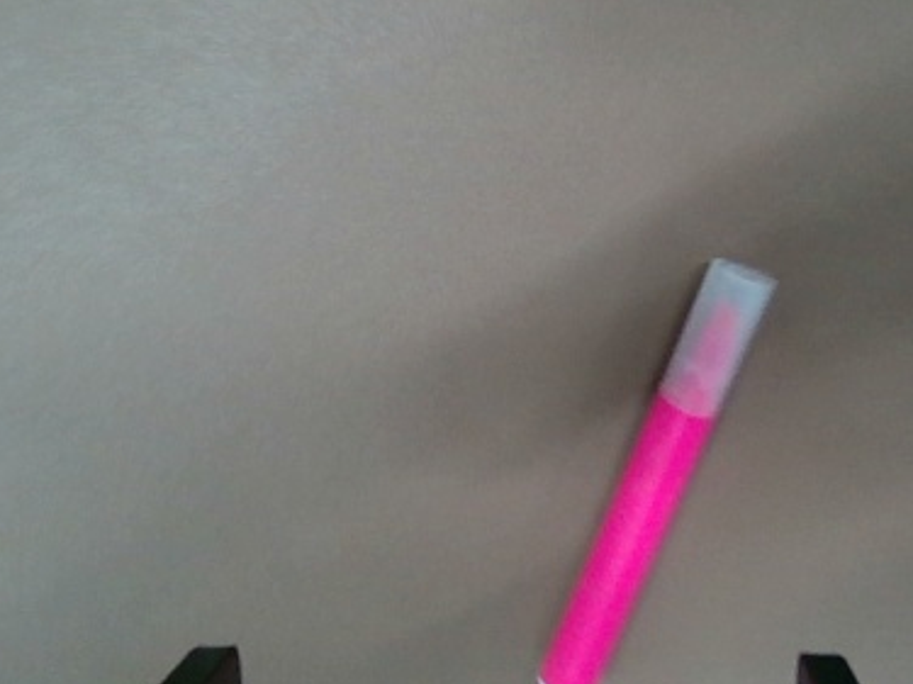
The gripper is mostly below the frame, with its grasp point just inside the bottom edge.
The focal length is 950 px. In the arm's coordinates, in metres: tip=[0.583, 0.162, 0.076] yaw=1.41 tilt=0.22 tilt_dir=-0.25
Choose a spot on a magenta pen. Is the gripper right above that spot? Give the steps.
Magenta pen: at (651, 497)
Spot straight below the gripper: (550, 458)
Offset right in the picture ≈ 0.025 m
Offset up in the picture ≈ -0.006 m
Picture right, in the arm's axes = (cos(yaw), sin(yaw)) = (cos(1.41), sin(1.41)) = (0.160, 0.987)
Picture up, in the arm's axes = (-sin(yaw), cos(yaw)) = (-0.987, 0.160)
Move = offset right × picture right + offset up × picture up = 0.025 × (0.160, 0.987) + (-0.006) × (-0.987, 0.160) = (0.010, 0.024) m
New position = tip + move = (0.583, 0.162) + (0.010, 0.024) = (0.593, 0.186) m
Length of the move = √(0.010² + 0.024²) = 0.026 m
Lined up (within 0.02 m)? 0.026 ≥ 0.02, so no
